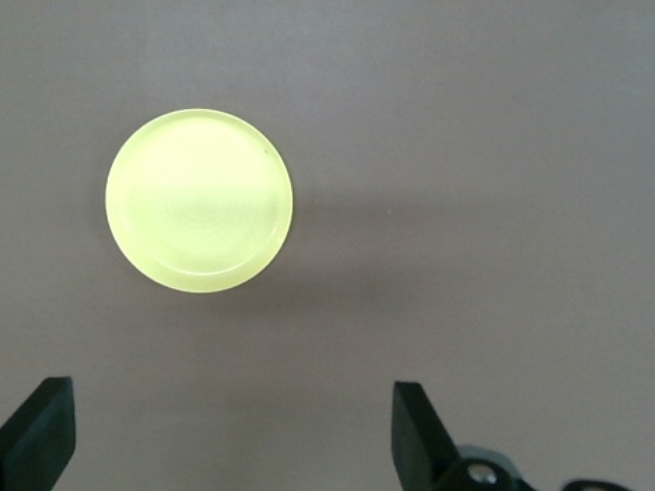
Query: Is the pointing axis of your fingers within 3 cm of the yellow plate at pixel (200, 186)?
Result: No
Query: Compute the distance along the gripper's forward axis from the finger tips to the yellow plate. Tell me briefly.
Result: 39.1 cm more.
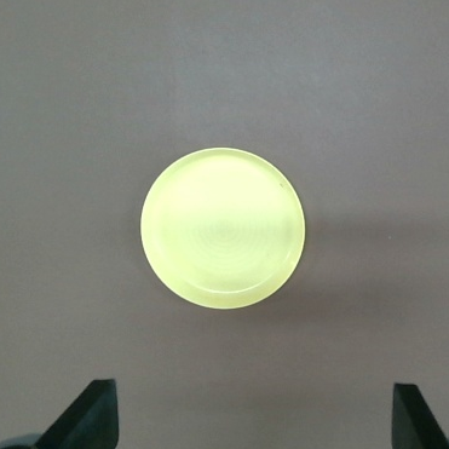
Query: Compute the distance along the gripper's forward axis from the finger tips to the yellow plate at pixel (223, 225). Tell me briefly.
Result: 38.3 cm more.
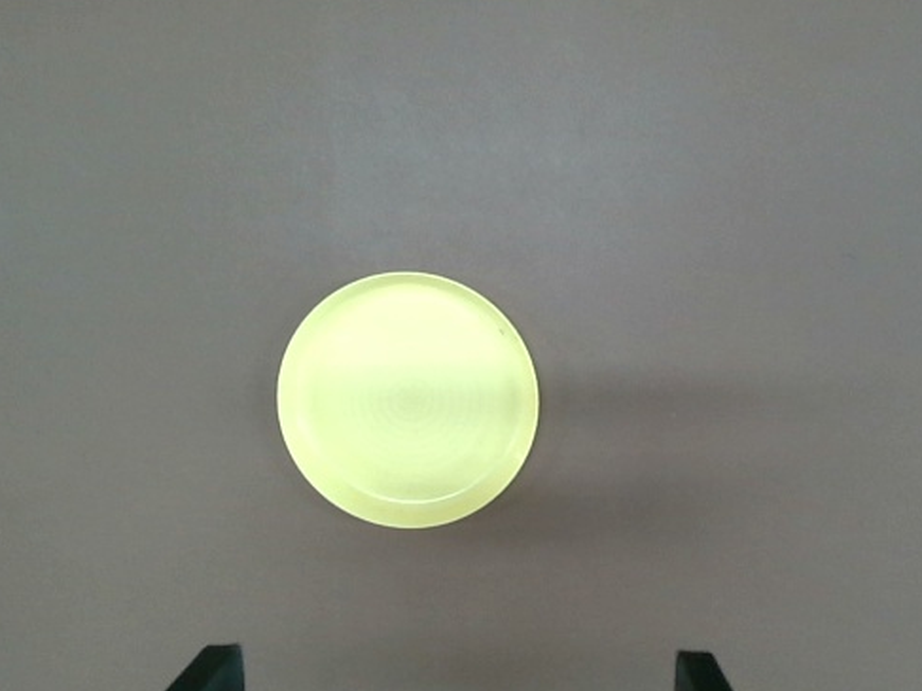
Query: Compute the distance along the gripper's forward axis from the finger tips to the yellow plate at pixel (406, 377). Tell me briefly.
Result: 37.4 cm more.
